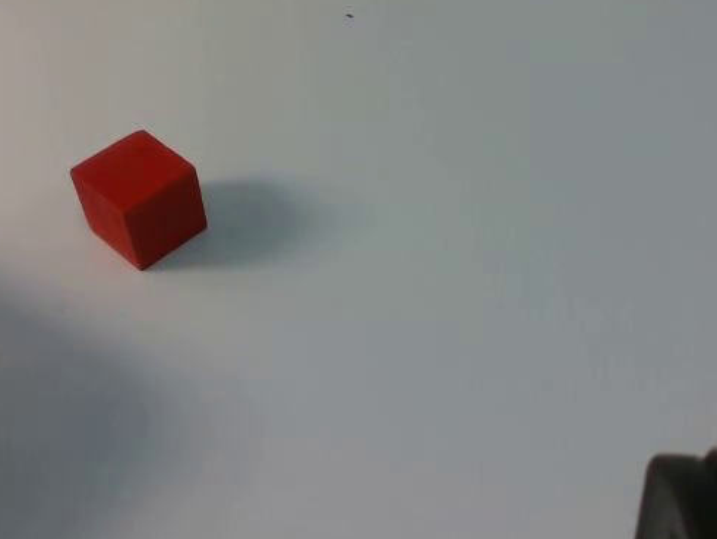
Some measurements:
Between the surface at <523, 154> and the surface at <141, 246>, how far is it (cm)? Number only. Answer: 24.6
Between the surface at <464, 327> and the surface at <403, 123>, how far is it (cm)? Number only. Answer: 17.3
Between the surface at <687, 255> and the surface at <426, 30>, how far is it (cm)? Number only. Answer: 26.5
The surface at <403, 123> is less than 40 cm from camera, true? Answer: Nope.
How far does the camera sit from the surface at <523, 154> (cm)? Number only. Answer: 57.1
